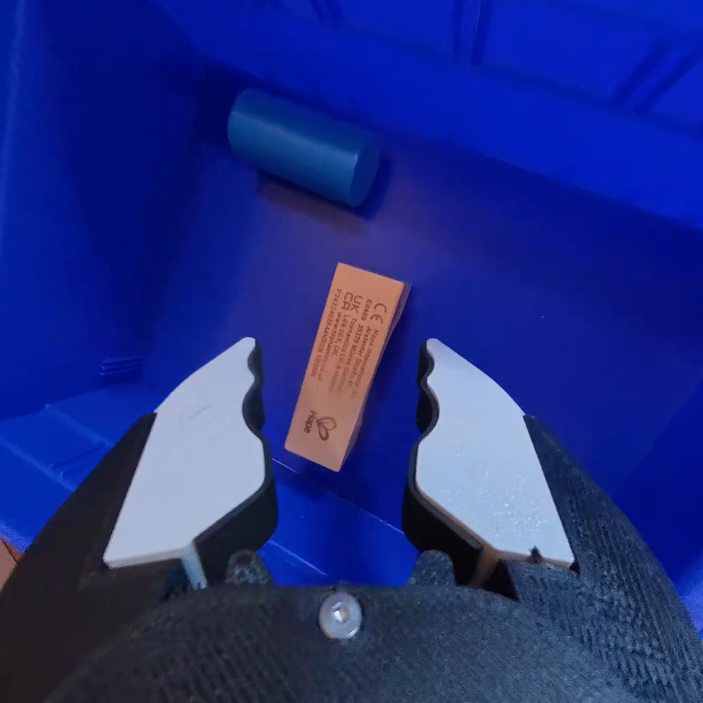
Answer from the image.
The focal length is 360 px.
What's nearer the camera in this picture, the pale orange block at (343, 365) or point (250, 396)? Point (250, 396).
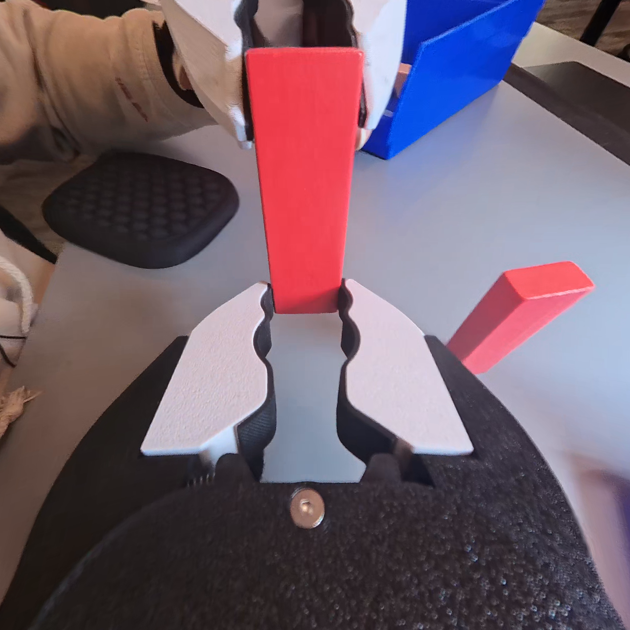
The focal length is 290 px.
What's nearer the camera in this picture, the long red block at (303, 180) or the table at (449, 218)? The long red block.
